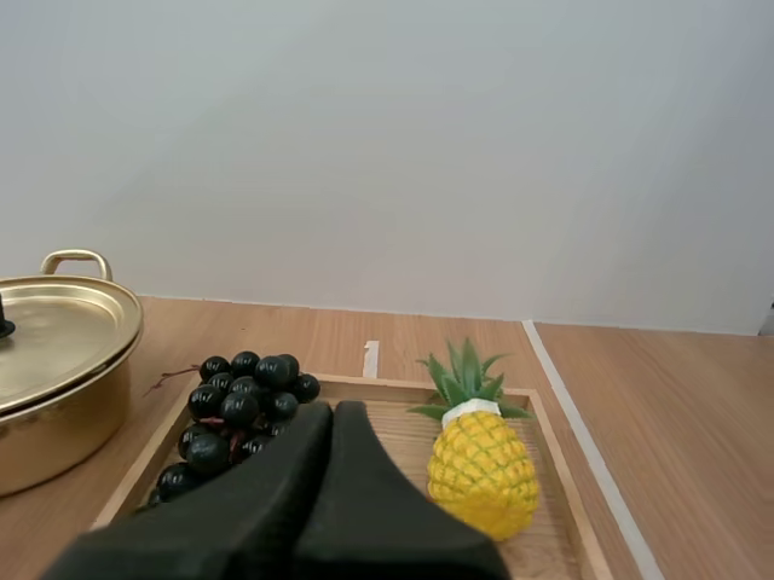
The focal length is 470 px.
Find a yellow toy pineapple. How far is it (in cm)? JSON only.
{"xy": [481, 470], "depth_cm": 23.6}
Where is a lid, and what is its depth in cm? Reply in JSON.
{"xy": [74, 323], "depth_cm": 31.7}
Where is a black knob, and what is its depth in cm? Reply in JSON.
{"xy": [6, 326], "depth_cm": 29.1}
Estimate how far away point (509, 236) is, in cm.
47.0
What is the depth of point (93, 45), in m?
0.396
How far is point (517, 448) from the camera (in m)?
0.250
